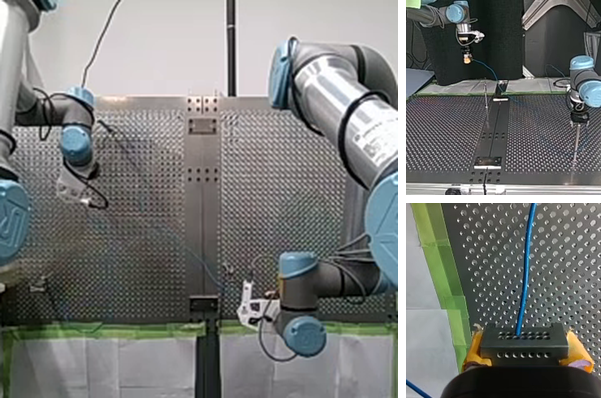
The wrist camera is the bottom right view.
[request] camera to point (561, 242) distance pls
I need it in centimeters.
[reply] 39.1 cm
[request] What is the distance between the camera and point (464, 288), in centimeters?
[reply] 45.2 cm
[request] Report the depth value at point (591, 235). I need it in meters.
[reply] 0.382 m
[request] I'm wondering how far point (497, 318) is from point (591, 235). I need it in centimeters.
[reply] 22.0 cm
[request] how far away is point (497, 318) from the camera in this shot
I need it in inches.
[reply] 18.3 in
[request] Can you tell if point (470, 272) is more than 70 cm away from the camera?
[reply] No
